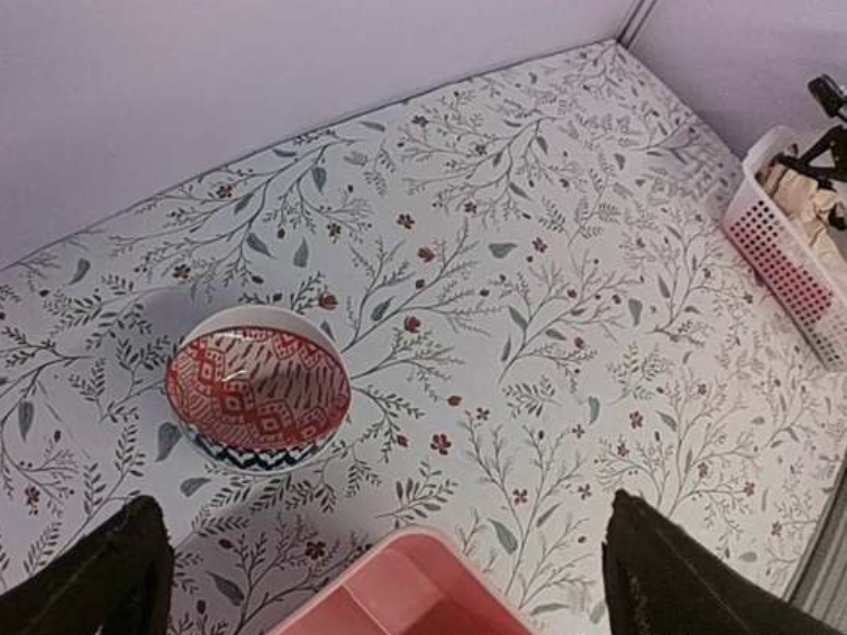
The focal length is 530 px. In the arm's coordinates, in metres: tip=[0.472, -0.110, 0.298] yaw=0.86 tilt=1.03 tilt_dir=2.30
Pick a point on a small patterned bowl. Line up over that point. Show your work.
Small patterned bowl: at (257, 380)
Spot straight below the gripper: (299, 555)
Gap right in the picture ≈ -0.039 m
Gap up in the picture ≈ 0.122 m
Picture right, in the arm's axes = (cos(yaw), sin(yaw)) = (cos(0.86), sin(0.86)) = (0.652, 0.758)
Picture up, in the arm's axes = (-sin(yaw), cos(yaw)) = (-0.758, 0.652)
Move = gap right × picture right + gap up × picture up = -0.039 × (0.652, 0.758) + 0.122 × (-0.758, 0.652) = (-0.118, 0.050) m
Target = tip + move = (0.472, -0.110) + (-0.118, 0.050) = (0.354, -0.060) m
Length of the move = √((-0.118)² + 0.050²) = 0.128 m
Lined up before moving (within 0.02 m)? 0.128 ≥ 0.02, so no
